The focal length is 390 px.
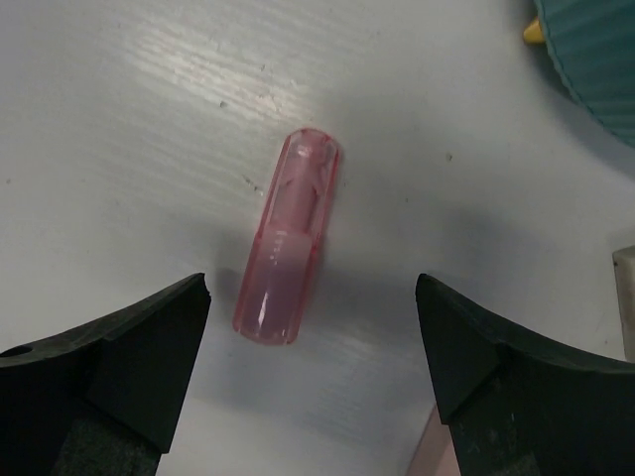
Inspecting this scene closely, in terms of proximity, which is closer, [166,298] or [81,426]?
[81,426]

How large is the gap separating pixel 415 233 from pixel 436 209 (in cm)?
1.2

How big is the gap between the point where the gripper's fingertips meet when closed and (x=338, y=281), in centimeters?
1.5

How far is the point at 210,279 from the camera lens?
0.159m

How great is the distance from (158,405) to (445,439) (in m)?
0.127

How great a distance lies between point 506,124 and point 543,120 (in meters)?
0.014

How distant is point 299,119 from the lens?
145 millimetres

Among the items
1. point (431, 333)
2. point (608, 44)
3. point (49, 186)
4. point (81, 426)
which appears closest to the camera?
point (81, 426)

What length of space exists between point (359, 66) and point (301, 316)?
9.7cm

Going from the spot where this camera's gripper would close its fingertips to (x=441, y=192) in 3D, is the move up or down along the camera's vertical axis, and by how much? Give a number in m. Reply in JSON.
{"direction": "up", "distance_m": 0.036}

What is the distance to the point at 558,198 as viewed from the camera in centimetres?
15.3

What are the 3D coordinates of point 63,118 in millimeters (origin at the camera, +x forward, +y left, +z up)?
(143, 98, 43)

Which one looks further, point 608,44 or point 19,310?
point 19,310

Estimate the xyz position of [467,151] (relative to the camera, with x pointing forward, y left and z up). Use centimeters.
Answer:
(14.8, -5.4, 3.2)

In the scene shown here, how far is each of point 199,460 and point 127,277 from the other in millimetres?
94

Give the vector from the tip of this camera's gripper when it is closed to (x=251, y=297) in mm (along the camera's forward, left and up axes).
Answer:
(0, 23, -5)

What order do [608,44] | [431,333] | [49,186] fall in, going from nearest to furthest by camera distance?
[608,44] < [431,333] < [49,186]

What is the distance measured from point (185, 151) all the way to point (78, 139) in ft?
0.132

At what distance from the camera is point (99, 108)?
143mm

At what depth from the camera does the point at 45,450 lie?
6.7 cm

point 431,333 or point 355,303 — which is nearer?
point 431,333

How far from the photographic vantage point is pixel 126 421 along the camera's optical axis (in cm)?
8.9

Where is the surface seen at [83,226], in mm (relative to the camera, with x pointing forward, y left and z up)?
(153, 96, 3)

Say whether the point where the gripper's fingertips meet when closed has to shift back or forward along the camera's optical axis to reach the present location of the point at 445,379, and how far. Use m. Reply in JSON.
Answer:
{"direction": "back", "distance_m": 0.037}

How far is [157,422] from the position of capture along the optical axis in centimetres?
10.5

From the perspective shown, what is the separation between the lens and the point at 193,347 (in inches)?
5.23

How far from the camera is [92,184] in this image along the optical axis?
0.149 metres
